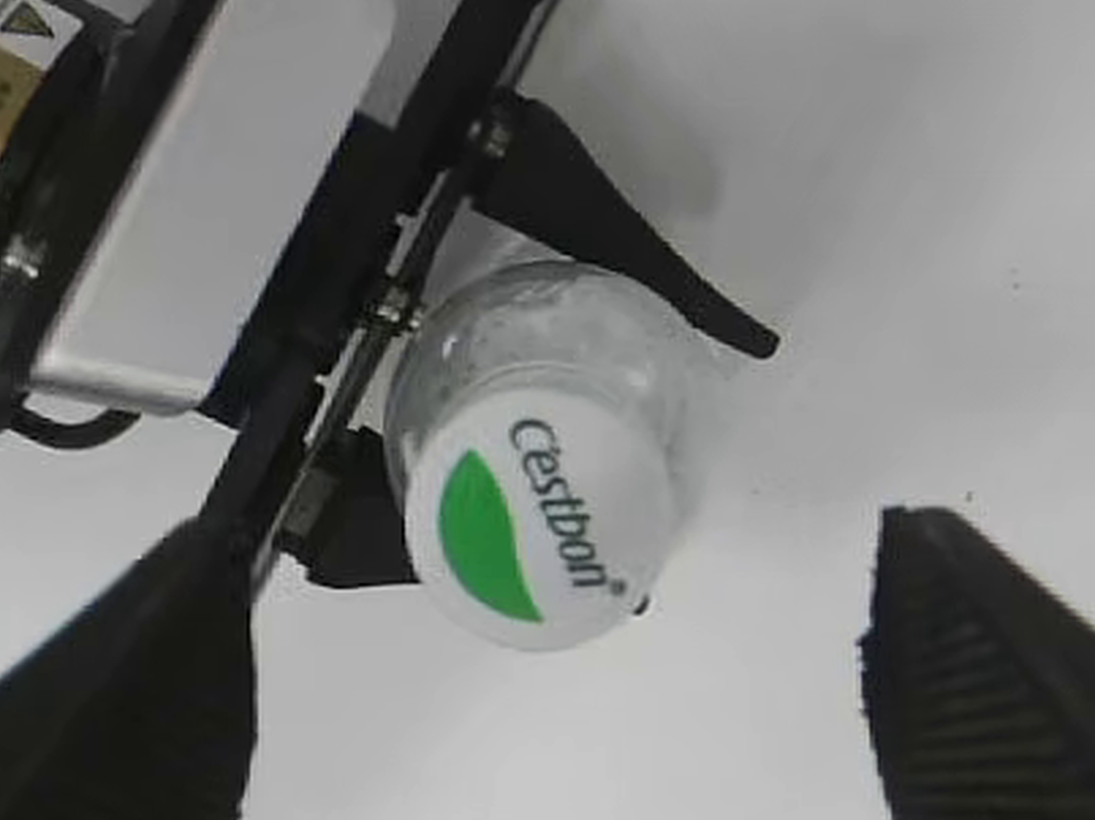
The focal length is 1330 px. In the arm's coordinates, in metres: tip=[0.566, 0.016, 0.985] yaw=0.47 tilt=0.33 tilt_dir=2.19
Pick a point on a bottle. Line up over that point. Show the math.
Bottle: pixel (555, 392)
Going straight down, the gripper lands at: (579, 520)
Offset right in the picture ≈ -0.003 m
Offset up in the picture ≈ 0.015 m
Picture right, in the arm's axes = (cos(yaw), sin(yaw)) = (cos(0.47), sin(0.47)) = (0.892, 0.453)
Picture up, in the arm's axes = (-sin(yaw), cos(yaw)) = (-0.453, 0.892)
Move = offset right × picture right + offset up × picture up = -0.003 × (0.892, 0.453) + 0.015 × (-0.453, 0.892) = (-0.009, 0.012) m
New position = tip + move = (0.566, 0.016) + (-0.009, 0.012) = (0.557, 0.028) m
Distance to move = √((-0.009)² + 0.012²) = 0.015 m
Lined up before moving (within 0.02 m)? 0.015 < 0.02, so yes
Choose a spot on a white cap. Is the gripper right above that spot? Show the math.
White cap: pixel (542, 506)
Going straight down, the gripper lands at: (579, 520)
Offset right in the picture ≈ -0.004 m
Offset up in the picture ≈ 0.002 m
Picture right, in the arm's axes = (cos(yaw), sin(yaw)) = (cos(0.47), sin(0.47)) = (0.892, 0.453)
Picture up, in the arm's axes = (-sin(yaw), cos(yaw)) = (-0.453, 0.892)
Move = offset right × picture right + offset up × picture up = -0.004 × (0.892, 0.453) + 0.002 × (-0.453, 0.892) = (-0.004, 0.000) m
New position = tip + move = (0.566, 0.016) + (-0.004, 0.000) = (0.562, 0.016) m
Distance to move = √((-0.004)² + 0.000²) = 0.004 m
Lined up (within 0.02 m)? 0.004 < 0.02, so yes
